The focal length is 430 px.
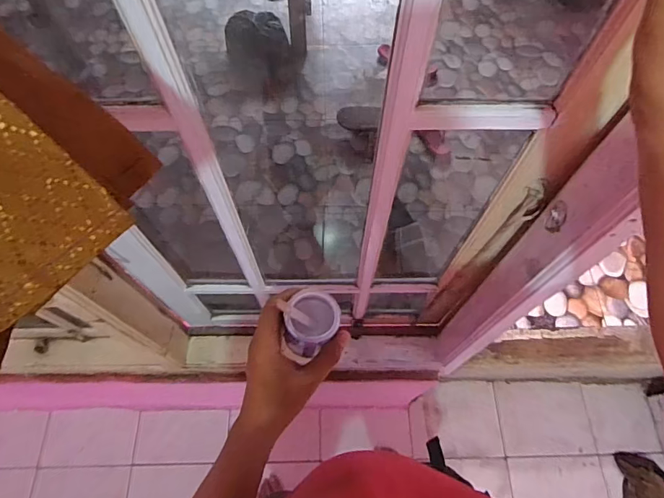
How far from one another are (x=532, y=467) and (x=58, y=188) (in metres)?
1.660

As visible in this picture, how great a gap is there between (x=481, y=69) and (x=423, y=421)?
1.396 m

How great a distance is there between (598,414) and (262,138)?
1.531m

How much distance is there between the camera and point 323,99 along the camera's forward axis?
1659 millimetres

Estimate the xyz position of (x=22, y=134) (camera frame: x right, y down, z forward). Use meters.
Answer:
(-0.136, -0.050, 0.191)

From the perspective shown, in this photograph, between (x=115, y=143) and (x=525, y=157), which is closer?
(x=115, y=143)

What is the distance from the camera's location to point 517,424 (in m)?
1.588

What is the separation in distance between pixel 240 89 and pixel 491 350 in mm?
1399

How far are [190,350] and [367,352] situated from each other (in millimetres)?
439

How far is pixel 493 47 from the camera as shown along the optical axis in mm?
1799

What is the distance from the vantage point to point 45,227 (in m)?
0.197

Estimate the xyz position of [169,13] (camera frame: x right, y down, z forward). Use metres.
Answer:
(-0.719, -1.045, 1.924)

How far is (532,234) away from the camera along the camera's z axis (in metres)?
0.572

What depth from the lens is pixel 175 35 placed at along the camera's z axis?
1869mm

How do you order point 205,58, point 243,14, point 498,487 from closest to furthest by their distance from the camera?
point 498,487 → point 243,14 → point 205,58

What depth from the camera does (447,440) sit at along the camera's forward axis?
1490mm

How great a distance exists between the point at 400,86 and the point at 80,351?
1101 mm

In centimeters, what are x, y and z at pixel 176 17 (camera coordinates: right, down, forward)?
(-69.1, -102.8, 192.7)

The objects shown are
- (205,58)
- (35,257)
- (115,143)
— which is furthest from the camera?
(205,58)

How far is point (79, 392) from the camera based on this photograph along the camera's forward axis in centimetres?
164.7

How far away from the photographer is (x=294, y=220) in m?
1.508

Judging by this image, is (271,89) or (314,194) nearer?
(314,194)

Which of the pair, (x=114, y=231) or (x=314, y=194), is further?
(x=314, y=194)
